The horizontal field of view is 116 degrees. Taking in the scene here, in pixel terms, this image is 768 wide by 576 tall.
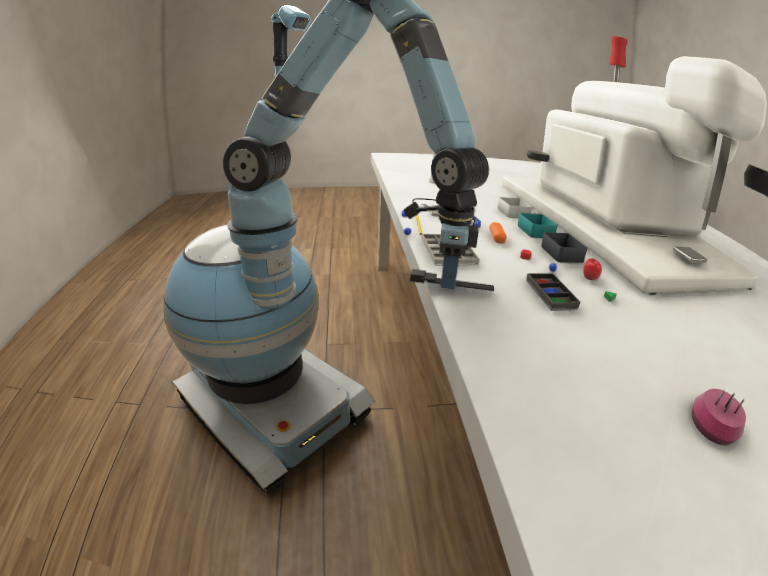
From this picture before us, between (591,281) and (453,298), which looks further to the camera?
(591,281)

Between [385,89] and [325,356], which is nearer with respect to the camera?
[325,356]

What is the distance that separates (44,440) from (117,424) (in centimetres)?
39.9

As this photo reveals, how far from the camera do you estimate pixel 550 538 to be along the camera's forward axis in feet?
1.029

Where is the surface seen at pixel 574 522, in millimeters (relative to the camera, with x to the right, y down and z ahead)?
(210, 258, 327)

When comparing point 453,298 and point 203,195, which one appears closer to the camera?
point 453,298

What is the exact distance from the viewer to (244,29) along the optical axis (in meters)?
3.498

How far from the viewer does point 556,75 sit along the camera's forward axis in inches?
160.07

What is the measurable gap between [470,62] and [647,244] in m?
3.967

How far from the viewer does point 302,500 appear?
110.2cm

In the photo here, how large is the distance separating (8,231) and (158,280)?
47.19 inches

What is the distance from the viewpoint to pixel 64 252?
2.255m

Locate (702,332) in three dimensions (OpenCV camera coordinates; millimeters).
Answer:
(717, 100, 642)

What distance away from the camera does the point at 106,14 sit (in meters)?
2.192

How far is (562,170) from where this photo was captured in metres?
1.281

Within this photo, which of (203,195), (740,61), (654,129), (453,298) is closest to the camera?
(453,298)

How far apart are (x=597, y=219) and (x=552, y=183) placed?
29.9 centimetres

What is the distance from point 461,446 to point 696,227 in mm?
1213

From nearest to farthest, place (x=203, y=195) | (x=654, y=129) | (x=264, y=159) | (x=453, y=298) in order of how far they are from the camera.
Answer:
(x=453, y=298) → (x=264, y=159) → (x=654, y=129) → (x=203, y=195)

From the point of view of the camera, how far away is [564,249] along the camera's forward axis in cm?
89.8

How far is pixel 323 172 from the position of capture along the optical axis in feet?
14.721

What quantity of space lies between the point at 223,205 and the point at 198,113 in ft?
4.267

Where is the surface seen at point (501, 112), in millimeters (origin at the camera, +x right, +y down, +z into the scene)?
(1482, -2213, 4291)
